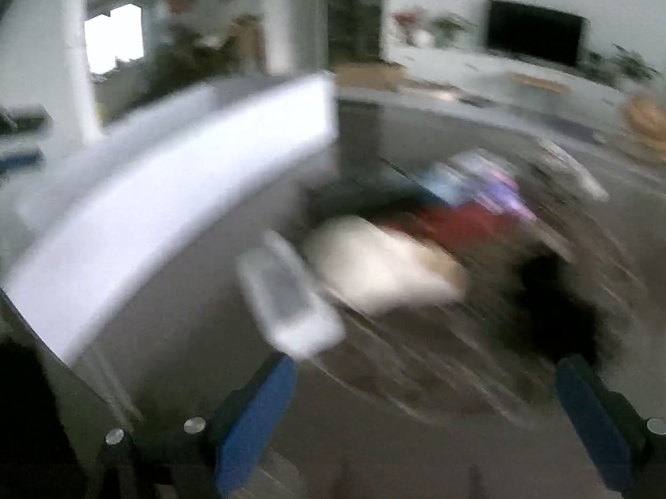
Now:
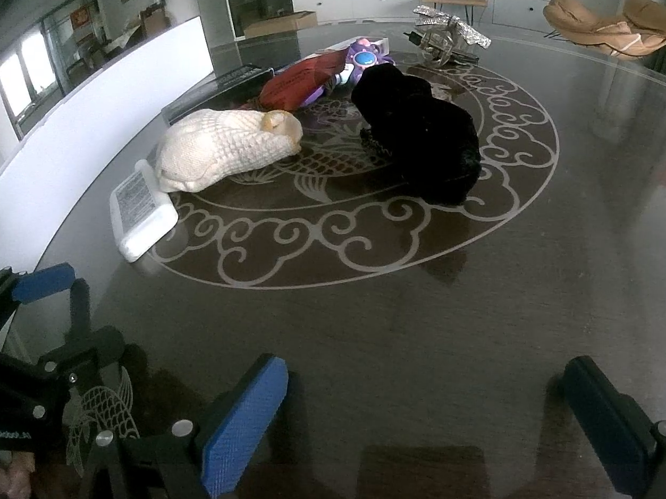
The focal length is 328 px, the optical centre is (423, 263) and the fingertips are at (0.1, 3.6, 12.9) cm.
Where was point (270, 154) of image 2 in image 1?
[438, 297]
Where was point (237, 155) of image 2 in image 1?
[408, 291]
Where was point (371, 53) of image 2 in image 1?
[510, 194]
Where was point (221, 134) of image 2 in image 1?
[395, 265]
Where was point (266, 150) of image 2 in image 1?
[435, 293]
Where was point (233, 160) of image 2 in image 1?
[403, 295]
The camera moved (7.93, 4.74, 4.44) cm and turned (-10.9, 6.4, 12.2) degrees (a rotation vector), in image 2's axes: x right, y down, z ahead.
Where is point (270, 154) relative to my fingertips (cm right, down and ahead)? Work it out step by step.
Same point in image 1: (438, 297)
Lens distortion: too large to triangulate
Estimated depth ≈ 17.7 cm
Right of the camera ≈ -9.4 cm
Down from the camera ≈ -6.7 cm
From the fingertips = (right, down, depth) - fingertips = (-9.4, -6.7, 17.7) - (0.1, 3.6, 12.9) = (-9.5, -10.3, 4.8) cm
Would closing now pinch that exact spot? no
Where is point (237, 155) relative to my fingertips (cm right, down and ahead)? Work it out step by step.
Same point in image 1: (408, 291)
Lens distortion: too large to triangulate
Estimated depth ≈ 17.0 cm
Right of the camera ≈ -11.4 cm
Down from the camera ≈ -6.7 cm
From the fingertips = (right, down, depth) - fingertips = (-11.4, -6.7, 17.0) - (0.1, 3.6, 12.9) = (-11.5, -10.3, 4.1) cm
Would closing now pinch that exact spot? no
